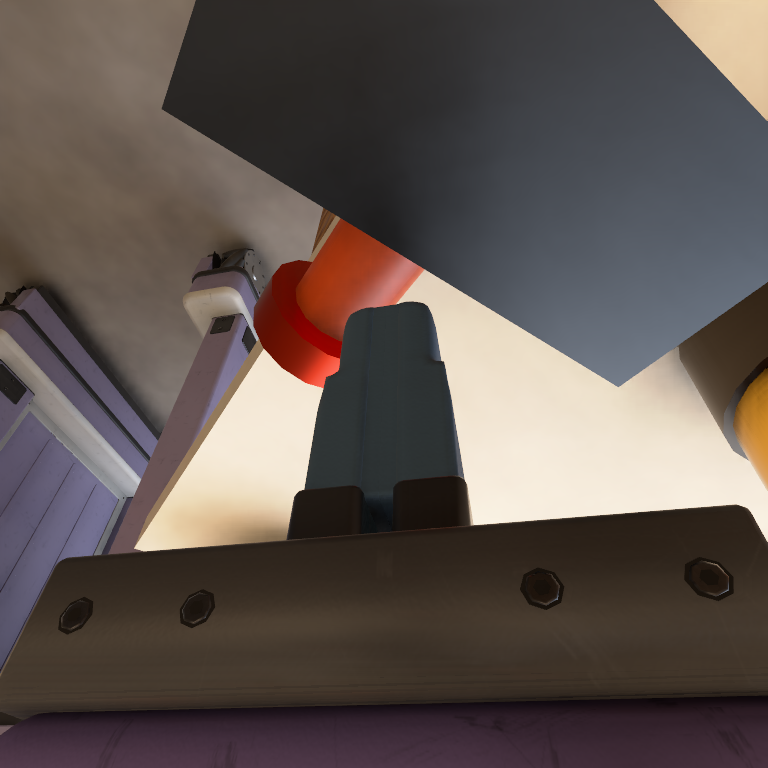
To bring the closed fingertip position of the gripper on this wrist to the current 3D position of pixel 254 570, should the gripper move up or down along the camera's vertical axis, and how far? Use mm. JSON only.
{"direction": "down", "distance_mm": 30}

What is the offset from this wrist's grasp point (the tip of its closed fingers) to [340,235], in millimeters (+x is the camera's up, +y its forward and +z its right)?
(35, 8, -16)

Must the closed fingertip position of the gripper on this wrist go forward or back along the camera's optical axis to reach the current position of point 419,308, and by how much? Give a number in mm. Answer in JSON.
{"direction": "back", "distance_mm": 17}

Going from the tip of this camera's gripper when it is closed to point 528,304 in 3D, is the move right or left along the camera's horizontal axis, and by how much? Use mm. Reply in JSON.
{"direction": "right", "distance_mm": 26}

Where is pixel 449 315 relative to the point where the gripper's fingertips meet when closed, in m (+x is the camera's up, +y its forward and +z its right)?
(0.028, 0.113, 0.027)

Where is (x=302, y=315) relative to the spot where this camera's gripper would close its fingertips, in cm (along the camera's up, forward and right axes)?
(1.5, 2.1, -2.9)

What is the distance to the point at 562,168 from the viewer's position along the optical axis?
0.087 m

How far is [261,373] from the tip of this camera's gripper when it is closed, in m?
0.160

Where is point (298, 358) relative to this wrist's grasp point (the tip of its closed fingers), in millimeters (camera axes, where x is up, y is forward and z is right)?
(2, 20, -30)

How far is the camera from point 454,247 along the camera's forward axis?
97 millimetres

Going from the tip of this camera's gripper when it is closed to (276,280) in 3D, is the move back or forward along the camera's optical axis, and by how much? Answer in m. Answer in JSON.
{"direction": "forward", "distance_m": 0.025}

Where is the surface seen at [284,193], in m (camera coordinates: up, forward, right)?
(0.354, 0.947, -0.185)

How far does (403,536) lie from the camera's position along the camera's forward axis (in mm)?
67

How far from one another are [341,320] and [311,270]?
17 millimetres

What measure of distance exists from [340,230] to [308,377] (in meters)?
0.044

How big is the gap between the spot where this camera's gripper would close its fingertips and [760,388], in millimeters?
156

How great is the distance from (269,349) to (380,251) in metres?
0.047

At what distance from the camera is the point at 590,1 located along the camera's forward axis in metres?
0.071

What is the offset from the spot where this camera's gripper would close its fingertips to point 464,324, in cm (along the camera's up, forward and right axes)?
(2.4, 11.7, 3.5)

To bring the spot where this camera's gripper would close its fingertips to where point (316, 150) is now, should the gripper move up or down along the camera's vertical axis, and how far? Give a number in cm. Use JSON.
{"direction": "up", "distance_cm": 3.4}
